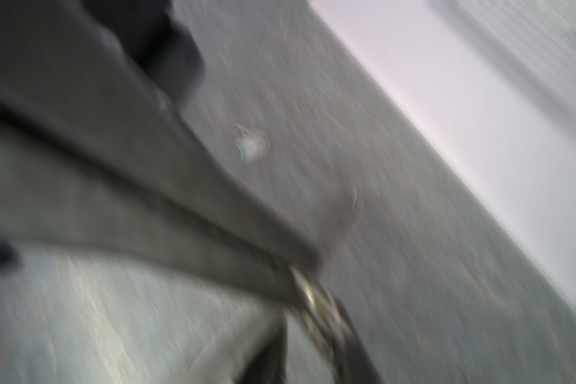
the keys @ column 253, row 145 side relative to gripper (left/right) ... left
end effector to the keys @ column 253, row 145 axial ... 31.8 centimetres
